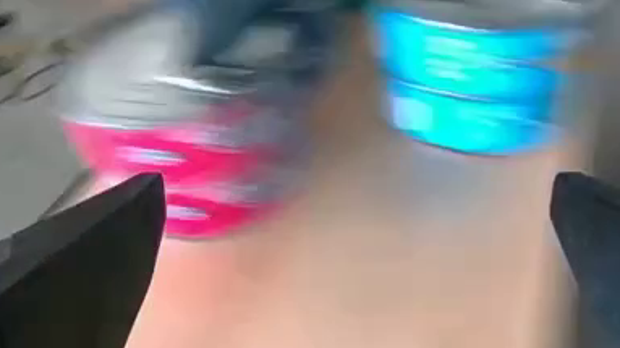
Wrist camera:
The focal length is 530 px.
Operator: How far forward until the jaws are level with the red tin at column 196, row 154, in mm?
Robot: 67 mm
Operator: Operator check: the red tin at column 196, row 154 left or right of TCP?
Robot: left
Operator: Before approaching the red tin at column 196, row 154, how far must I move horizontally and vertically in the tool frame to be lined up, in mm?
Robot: left 51 mm; down 23 mm
